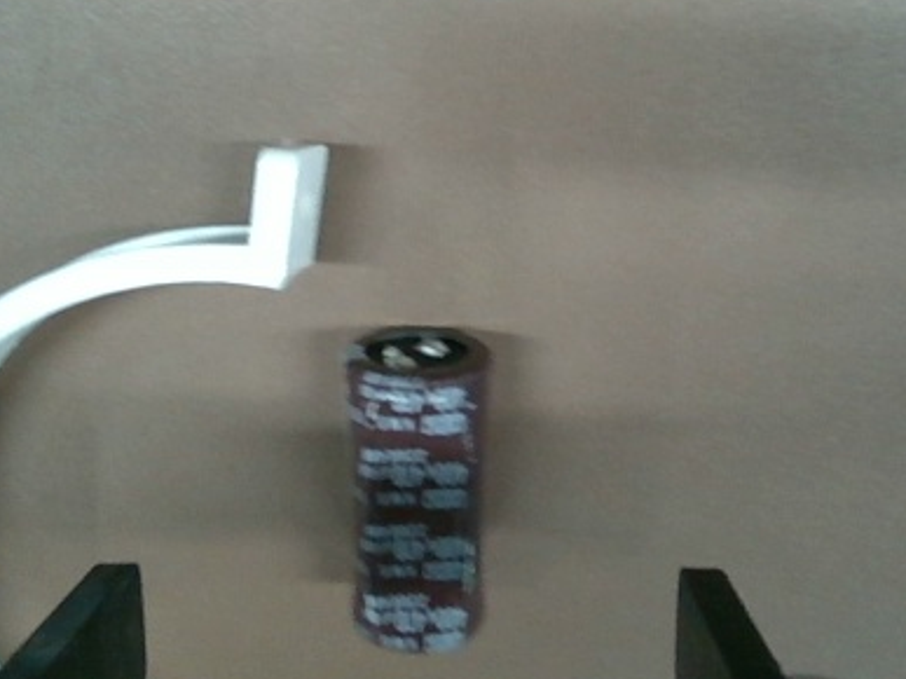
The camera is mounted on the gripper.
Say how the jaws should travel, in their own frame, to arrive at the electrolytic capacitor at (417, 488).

right: 0.1 centimeters; up: 2.0 centimeters; forward: 1.4 centimeters

